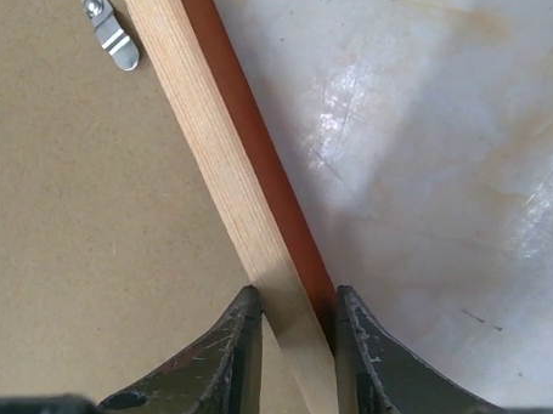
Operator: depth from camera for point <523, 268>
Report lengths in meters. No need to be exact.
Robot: 0.13 meters from the camera.
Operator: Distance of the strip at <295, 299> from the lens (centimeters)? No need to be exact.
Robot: Depth: 14 centimeters.
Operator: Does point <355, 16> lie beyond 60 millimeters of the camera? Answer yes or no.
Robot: Yes.
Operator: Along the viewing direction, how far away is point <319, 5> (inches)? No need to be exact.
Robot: That's 5 inches.
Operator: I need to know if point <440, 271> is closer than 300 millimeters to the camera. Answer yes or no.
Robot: Yes.
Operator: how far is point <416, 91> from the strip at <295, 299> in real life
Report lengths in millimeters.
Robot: The distance is about 61 millimeters.
